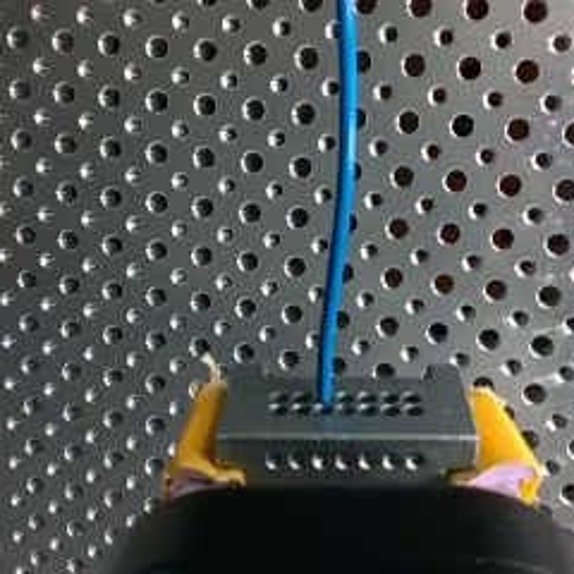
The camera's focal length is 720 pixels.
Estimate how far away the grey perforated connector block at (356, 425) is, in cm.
11.1
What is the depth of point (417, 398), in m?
0.118
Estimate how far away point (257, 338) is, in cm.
30.4
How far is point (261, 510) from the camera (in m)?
0.084
